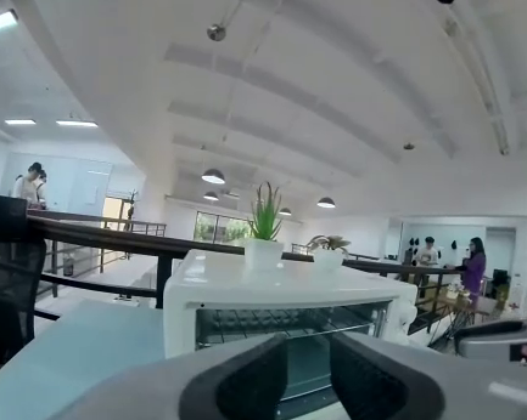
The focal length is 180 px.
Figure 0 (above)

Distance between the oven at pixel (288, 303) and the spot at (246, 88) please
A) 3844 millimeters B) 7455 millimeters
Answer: A
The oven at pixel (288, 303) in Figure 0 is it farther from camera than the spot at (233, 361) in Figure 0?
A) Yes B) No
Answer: A
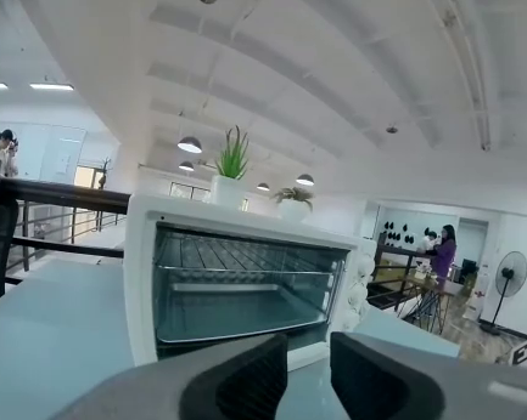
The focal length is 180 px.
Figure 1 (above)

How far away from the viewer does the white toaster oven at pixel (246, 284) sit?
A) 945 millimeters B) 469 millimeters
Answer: B
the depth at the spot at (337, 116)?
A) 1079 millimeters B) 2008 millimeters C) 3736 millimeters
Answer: C
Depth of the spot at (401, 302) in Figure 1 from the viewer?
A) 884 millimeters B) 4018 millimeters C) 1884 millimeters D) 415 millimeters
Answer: C
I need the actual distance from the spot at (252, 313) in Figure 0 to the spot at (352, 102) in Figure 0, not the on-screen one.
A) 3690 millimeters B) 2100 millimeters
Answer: A
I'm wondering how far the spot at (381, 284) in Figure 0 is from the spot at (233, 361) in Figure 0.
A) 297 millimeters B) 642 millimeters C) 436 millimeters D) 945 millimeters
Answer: A
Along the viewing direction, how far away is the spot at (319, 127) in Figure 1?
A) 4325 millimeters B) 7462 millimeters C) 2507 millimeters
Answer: A
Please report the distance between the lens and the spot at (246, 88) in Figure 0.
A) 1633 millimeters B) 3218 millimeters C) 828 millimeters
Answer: B
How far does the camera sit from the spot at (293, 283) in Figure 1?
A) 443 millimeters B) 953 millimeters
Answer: A
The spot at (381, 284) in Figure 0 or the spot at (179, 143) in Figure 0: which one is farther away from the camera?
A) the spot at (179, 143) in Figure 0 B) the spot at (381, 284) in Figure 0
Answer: A
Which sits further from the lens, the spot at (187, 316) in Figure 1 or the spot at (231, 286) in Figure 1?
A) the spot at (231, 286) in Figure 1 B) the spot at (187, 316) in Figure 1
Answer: A
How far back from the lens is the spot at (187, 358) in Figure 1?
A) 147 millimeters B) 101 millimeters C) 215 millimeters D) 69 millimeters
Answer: D
